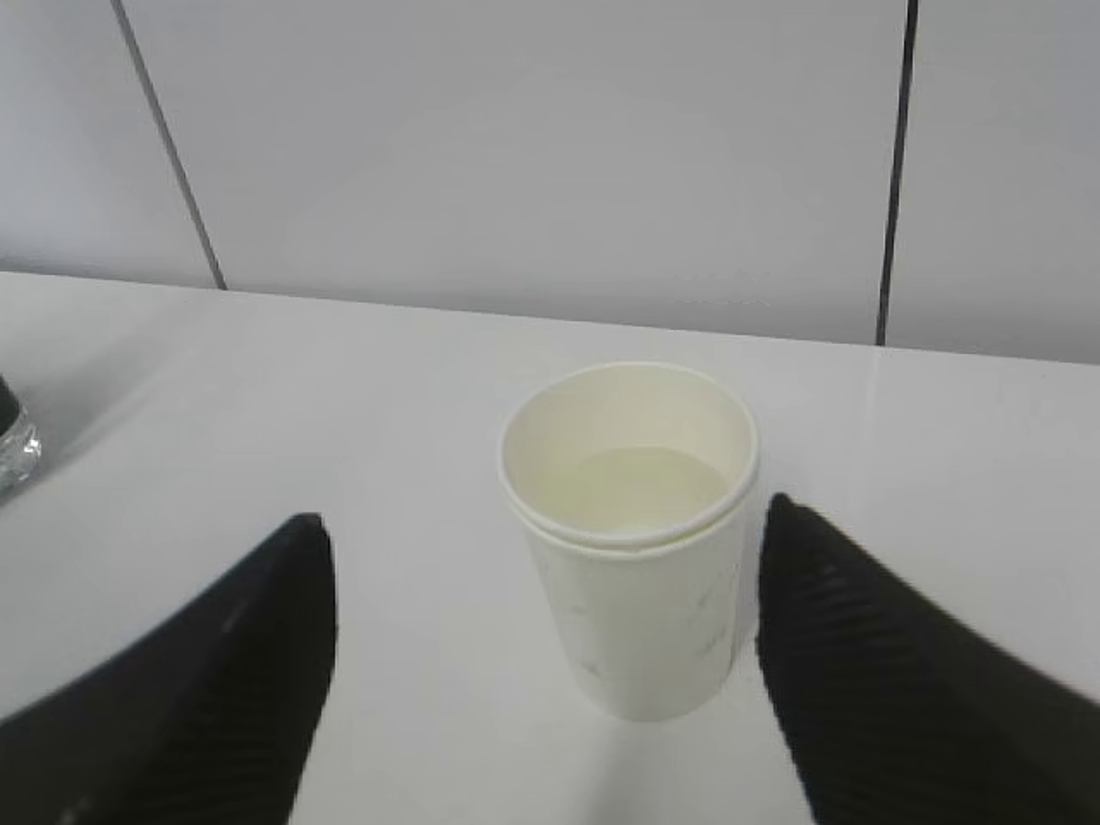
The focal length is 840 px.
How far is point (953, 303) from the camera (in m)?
0.391
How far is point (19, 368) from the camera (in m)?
0.516
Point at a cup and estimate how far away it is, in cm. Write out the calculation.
Location: (628, 459)
Opposite edges: (596, 367), (716, 689)
Size in pixels = √((716 - 596)² + (689 - 367)²) = 344 px
Real size ≈ 10.6 cm
Distance = focal length · real size / size in pixels = 840 · 10.6 / 344 = 25.9 cm
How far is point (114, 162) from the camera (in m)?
0.557
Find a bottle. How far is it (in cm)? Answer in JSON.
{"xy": [21, 447], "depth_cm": 41.3}
